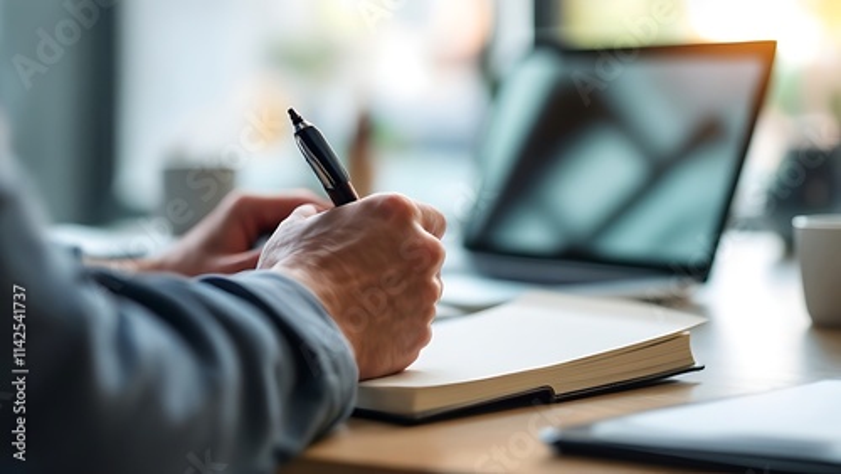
The width of the pen clip near [315, 165] is 0.2 in.
The pen clip near [315, 165] and the open notebook near [535, 353] sit about 6.0 in from each other.
Between the laptop near [608, 170] and the open notebook near [535, 353], the object deeper in the scene is the laptop.
The z-distance from the camera to the pen clip near [315, 165] is 36.2 in.
The longest side of the laptop near [608, 170] is approximately 12.1 in.
Relative to the camera, the black pen near [323, 162] sits at a depth of 36.0 in.
The distance of the laptop near [608, 170] from the black pen near [323, 162] is about 17.1 in.
